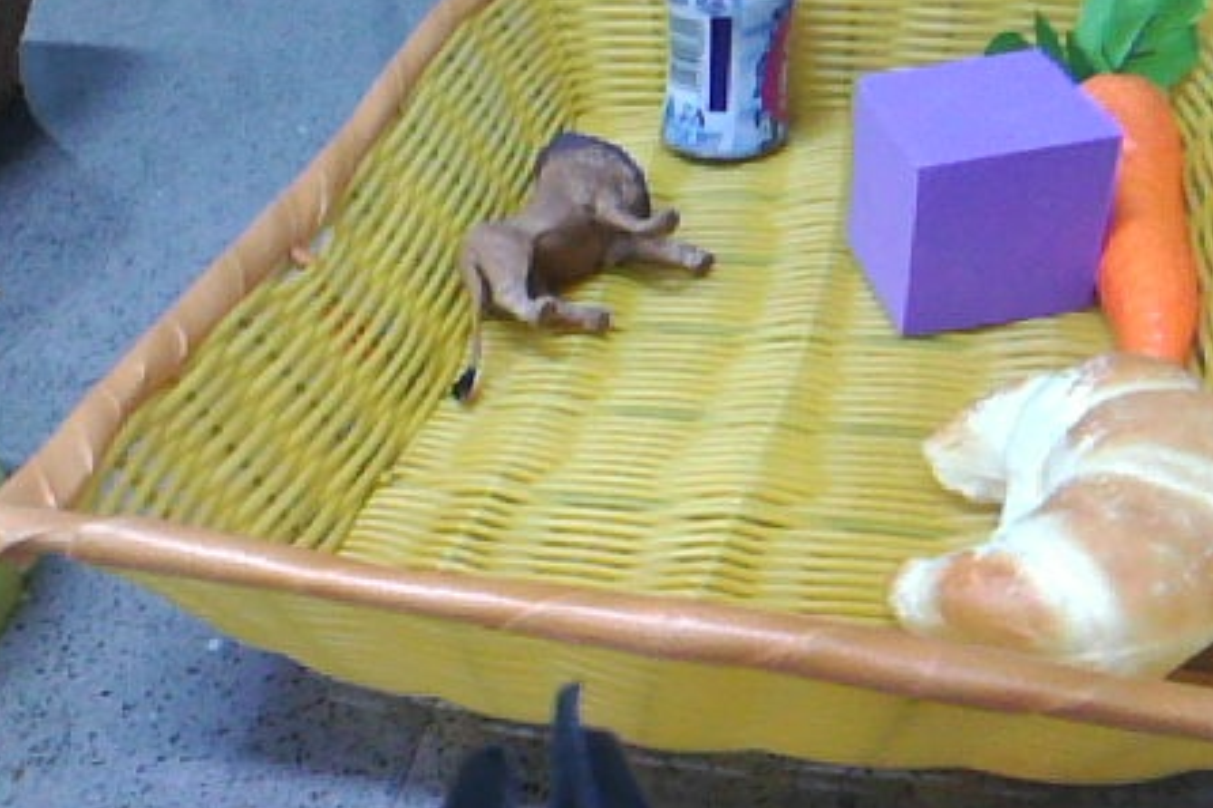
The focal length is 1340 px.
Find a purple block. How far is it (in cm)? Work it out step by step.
Pixel: (983, 189)
Edge pixels: (849, 210), (1116, 172)
Span in the image = sqrt((1116 - 849)**2 + (210 - 172)**2) = 270 px
Real span ~ 8.1 cm
Depth = focal length * real span / span in the image = 1340 * 8.1 / 270 = 40.2 cm
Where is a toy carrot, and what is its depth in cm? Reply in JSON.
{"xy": [1151, 213], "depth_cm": 40.4}
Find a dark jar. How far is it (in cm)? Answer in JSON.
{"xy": [732, 34], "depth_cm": 47.0}
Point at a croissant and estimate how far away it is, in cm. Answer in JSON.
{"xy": [1113, 518], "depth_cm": 27.1}
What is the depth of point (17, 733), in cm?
32.5
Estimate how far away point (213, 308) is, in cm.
34.1
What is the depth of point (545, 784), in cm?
10.2
